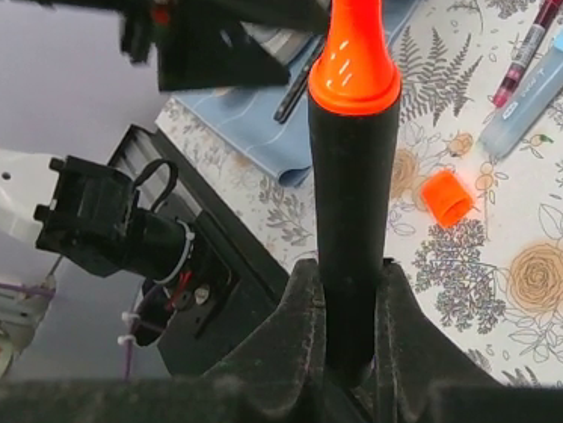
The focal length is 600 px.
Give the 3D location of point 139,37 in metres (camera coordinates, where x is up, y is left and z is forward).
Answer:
(0.089, 0.072, 0.312)

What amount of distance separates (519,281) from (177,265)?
0.353 metres

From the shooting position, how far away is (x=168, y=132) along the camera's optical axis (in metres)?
0.778

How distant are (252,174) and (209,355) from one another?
17.4 centimetres

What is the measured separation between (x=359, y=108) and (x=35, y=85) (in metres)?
0.774

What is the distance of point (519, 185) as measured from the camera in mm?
345

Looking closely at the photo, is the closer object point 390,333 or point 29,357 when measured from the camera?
point 390,333

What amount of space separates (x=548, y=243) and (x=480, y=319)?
0.191 ft

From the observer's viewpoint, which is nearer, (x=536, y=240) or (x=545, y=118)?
(x=536, y=240)

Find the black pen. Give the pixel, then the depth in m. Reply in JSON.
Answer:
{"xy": [353, 169], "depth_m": 0.103}

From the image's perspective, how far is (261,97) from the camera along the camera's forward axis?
24.25 inches

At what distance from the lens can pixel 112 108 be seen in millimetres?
838

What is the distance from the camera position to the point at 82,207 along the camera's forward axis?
20.43 inches

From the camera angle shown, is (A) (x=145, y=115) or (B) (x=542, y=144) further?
(A) (x=145, y=115)

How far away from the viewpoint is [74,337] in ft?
2.483

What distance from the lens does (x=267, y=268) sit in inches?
20.13

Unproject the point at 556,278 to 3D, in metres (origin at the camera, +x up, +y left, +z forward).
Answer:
(-0.037, -0.149, 0.306)

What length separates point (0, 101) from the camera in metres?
0.779
